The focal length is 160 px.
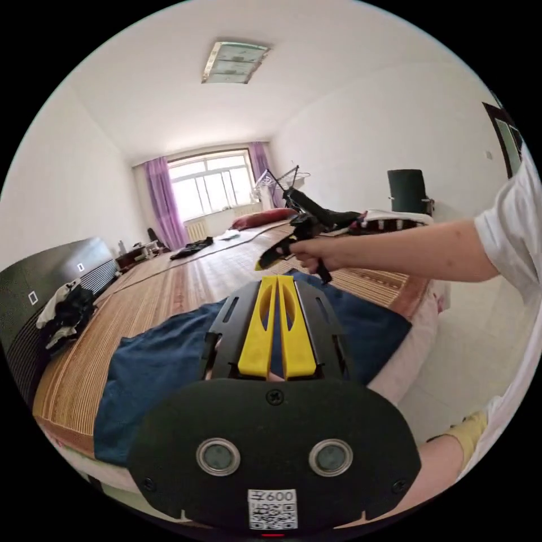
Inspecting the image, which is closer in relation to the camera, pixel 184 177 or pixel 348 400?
pixel 348 400

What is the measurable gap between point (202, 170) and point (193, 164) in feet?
1.10

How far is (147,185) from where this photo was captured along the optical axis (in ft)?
10.12

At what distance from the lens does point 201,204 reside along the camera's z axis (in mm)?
4170

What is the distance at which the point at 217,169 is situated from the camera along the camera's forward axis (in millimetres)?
4072

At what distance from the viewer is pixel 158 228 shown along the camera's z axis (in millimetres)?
3599

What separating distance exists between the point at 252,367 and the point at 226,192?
5261 mm

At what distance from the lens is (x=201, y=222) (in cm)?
425.0

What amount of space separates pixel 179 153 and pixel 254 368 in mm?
5461

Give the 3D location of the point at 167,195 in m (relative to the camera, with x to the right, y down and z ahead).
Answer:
(-2.847, -2.164, 3.437)

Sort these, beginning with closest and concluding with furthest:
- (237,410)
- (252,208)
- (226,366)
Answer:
(237,410) < (226,366) < (252,208)

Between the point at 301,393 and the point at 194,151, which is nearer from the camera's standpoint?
the point at 301,393

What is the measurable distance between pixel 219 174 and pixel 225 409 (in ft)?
17.73

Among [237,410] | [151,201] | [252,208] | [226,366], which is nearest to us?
[237,410]

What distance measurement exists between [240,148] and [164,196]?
8.948 ft

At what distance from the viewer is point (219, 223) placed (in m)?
4.50

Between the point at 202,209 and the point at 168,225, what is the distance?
1.12 metres

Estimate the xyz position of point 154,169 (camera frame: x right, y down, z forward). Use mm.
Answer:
(-3178, -2859, 3016)

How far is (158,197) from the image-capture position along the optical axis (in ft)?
10.87

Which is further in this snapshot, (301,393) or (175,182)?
(175,182)

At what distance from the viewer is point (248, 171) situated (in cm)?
450.0

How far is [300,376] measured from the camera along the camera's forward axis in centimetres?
6.2

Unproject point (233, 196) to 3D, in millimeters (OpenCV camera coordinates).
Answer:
(-1233, -2470, 4552)
